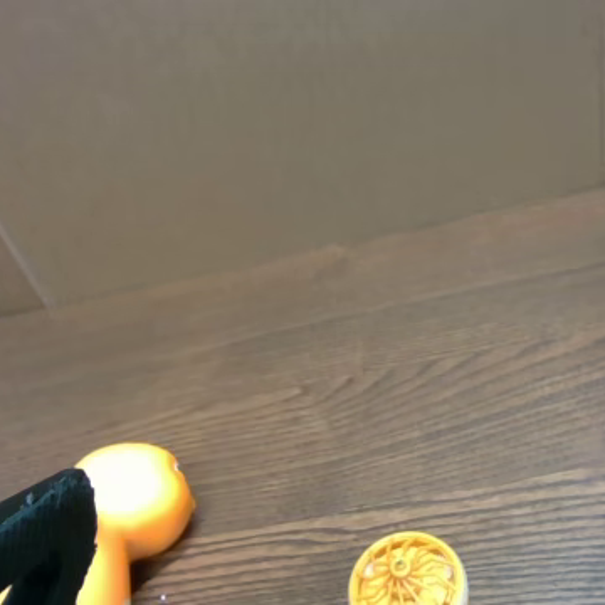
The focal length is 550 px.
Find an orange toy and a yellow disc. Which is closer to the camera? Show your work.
Orange toy: pixel (131, 498), depth: about 27.8 cm
Yellow disc: pixel (407, 573), depth: about 23.5 cm
Comparison: 23.5 < 27.8
Answer: yellow disc
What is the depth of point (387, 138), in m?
0.557
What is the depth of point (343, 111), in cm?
54.3
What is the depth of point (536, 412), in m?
0.331
